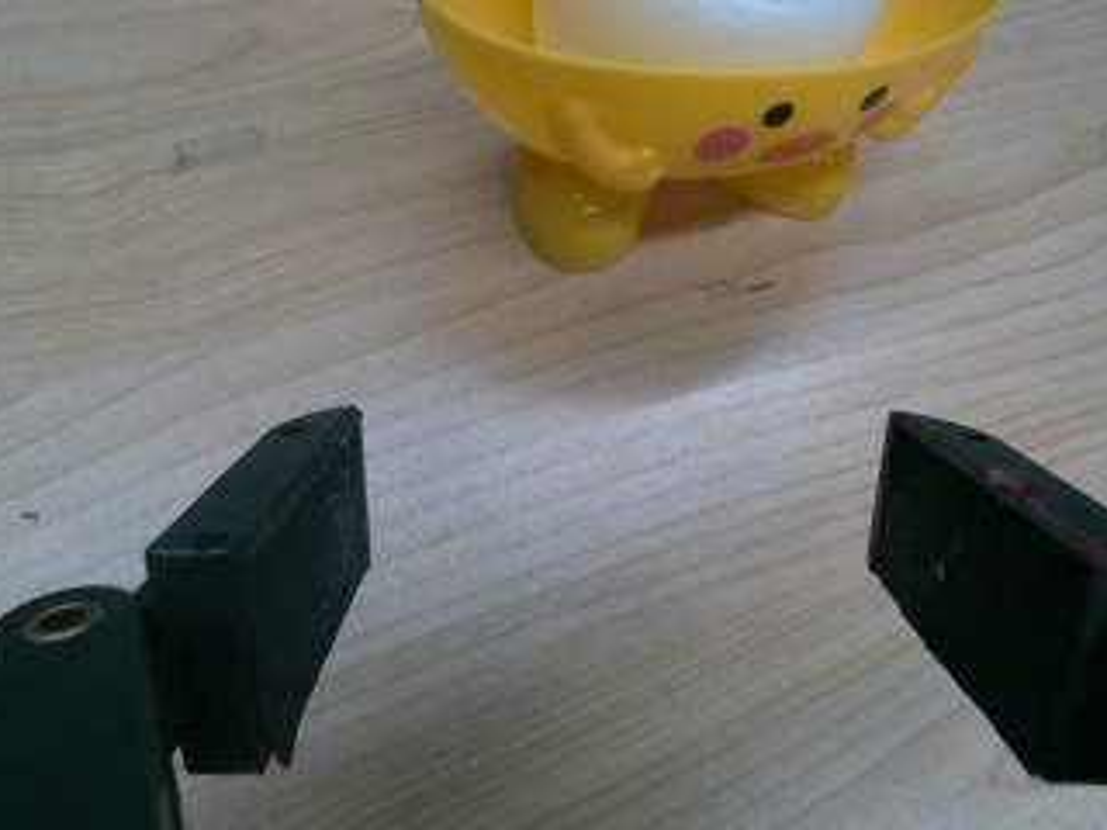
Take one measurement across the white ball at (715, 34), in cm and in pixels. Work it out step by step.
Actual size ≈ 6.1 cm
Endpoints: (537, 34), (870, 34)
Apparent size = 870 - 537 = 333 px
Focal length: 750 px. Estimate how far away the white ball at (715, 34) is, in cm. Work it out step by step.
Distance = focal length * actual size / apparent size = 750 * 6.1 / 333 = 13.7 cm
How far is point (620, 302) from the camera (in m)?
0.169
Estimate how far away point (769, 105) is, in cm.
13.0
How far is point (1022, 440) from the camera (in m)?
0.165
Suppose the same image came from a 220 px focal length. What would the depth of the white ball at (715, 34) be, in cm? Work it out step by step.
Distance = focal length * actual size / apparent size = 220 * 6.1 / 333 = 4.0 cm
